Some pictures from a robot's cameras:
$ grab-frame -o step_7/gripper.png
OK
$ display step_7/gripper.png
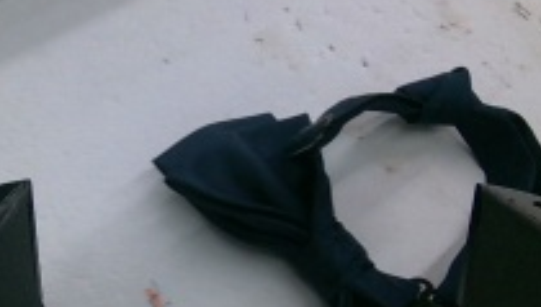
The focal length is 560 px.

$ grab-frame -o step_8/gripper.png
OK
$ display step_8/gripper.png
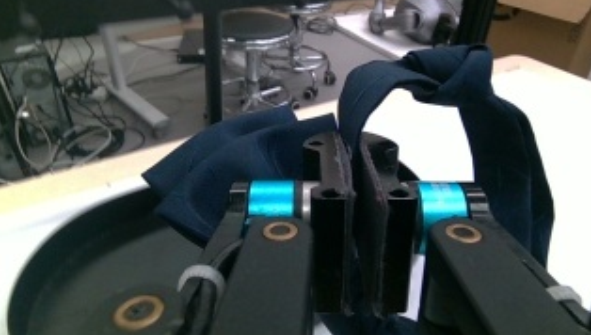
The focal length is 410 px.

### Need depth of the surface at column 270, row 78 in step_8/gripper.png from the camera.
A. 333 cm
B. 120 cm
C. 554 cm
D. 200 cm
D

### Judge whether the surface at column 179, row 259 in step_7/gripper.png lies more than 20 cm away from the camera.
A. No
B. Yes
A

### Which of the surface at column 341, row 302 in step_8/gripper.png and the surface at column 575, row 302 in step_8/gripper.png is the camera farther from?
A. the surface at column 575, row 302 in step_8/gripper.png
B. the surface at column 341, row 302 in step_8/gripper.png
B

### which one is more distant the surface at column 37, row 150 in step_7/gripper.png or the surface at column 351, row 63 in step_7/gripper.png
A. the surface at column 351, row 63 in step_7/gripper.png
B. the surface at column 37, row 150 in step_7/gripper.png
A

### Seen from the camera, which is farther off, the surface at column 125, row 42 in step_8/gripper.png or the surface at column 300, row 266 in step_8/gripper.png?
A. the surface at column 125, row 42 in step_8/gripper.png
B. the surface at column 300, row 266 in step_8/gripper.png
A

